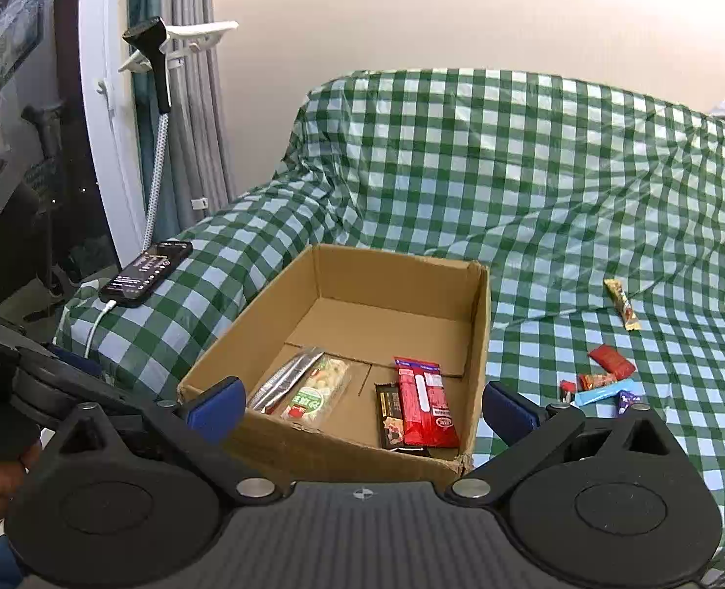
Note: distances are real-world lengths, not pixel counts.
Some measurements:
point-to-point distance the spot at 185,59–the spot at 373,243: 69.5 centimeters.
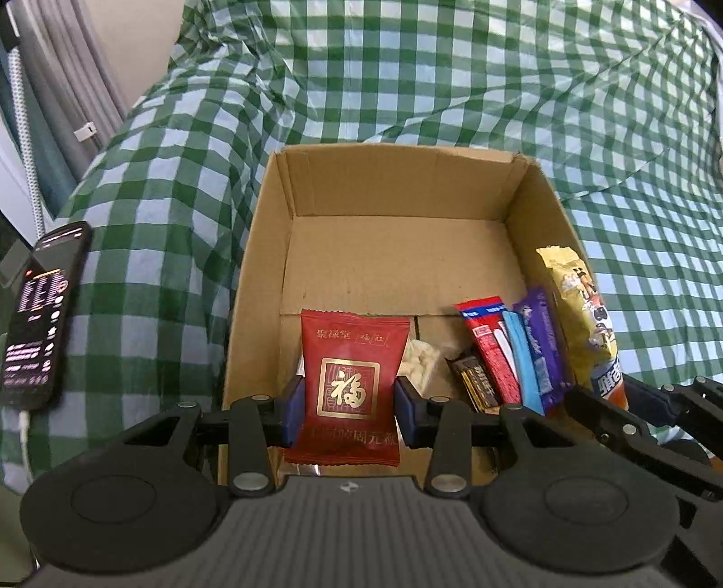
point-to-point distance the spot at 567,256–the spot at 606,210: 43.9 centimeters.
